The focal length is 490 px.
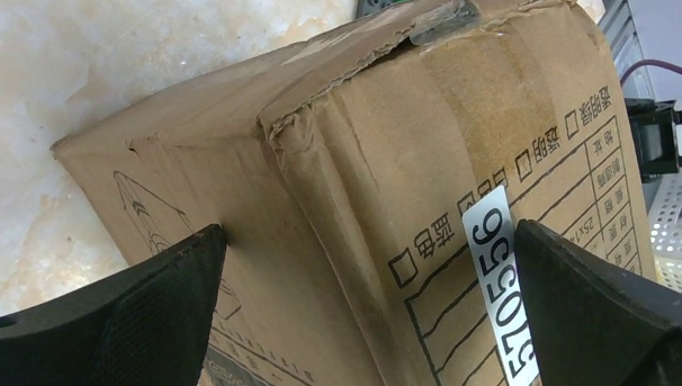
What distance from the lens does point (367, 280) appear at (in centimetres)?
11.3

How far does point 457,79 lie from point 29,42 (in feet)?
0.83

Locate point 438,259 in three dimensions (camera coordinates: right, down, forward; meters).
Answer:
(0.025, 0.017, 0.126)

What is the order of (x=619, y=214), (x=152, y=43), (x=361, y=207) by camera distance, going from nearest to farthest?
(x=361, y=207) < (x=619, y=214) < (x=152, y=43)

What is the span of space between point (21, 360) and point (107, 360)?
0.84 inches

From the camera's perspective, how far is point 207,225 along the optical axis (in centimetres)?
15.7

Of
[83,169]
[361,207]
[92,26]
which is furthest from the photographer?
[92,26]

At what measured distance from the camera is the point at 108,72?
0.30 metres

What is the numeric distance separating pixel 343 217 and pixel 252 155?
2.5cm

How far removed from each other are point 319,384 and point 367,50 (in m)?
0.10

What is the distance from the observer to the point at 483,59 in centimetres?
13.3

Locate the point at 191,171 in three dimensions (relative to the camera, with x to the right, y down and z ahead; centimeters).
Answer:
(-4.2, -0.6, 14.2)

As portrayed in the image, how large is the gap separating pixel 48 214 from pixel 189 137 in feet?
0.64

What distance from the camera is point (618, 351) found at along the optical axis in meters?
0.09

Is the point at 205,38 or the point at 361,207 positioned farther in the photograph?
the point at 205,38

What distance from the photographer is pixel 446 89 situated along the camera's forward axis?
12.5 cm

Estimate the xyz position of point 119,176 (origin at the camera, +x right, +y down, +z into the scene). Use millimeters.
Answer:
(-90, -7, 203)

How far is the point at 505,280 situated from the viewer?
0.476ft

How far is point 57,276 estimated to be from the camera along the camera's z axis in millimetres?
288

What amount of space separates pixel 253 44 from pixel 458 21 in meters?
0.25

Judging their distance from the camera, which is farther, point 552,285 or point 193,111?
point 193,111

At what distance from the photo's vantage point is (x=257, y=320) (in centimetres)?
16.8

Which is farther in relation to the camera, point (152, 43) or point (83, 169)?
point (152, 43)
